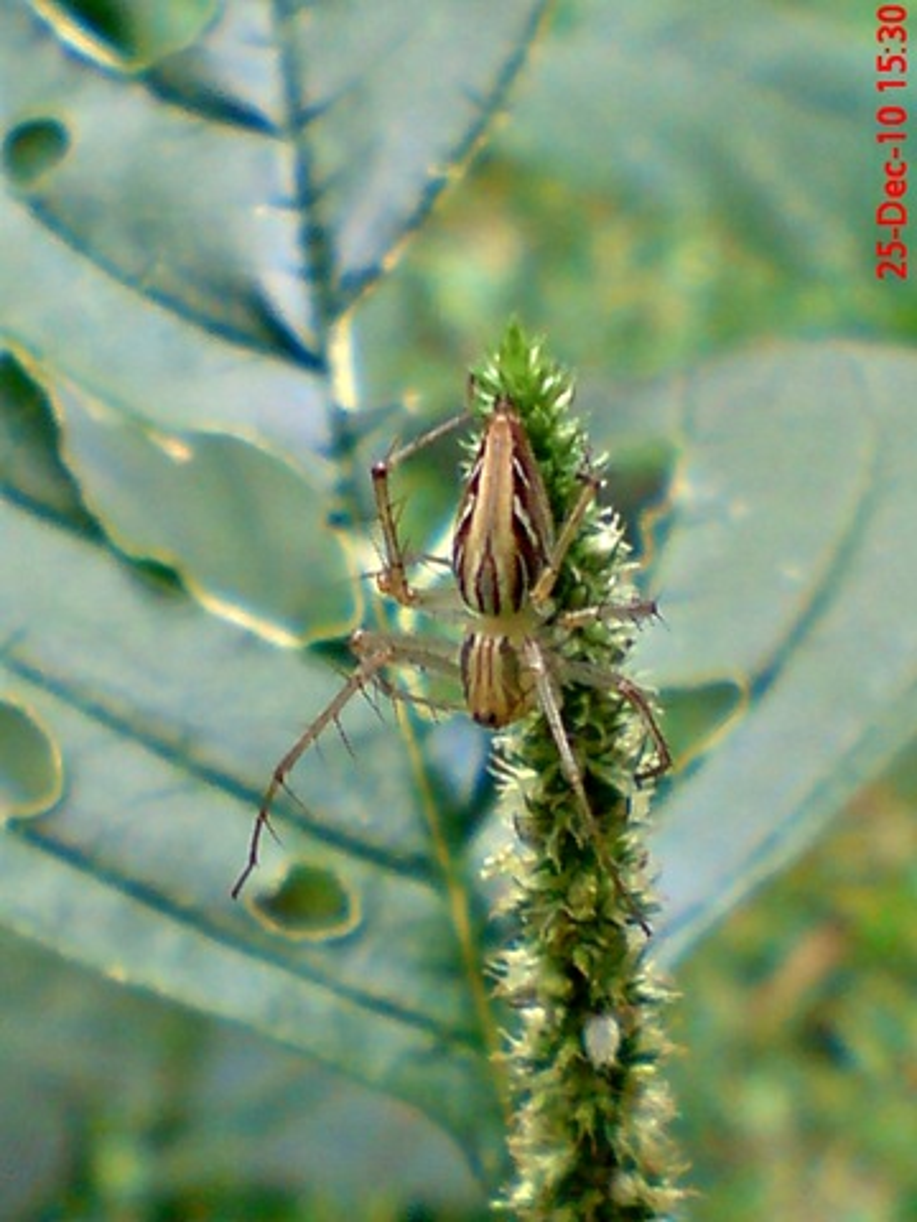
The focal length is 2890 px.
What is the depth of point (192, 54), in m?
0.086
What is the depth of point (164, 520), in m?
0.088
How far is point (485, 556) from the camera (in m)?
0.082
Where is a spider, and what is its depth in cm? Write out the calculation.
Location: (492, 609)
Opposite edges: (238, 894), (513, 406)
Size in pixels = √((513 - 238)² + (894 - 406)²) = 560 px
Physical size ≈ 1.6 cm
Depth = focal length × physical size / size in pixels = 2890 × 1.6 / 560 = 8.3 cm
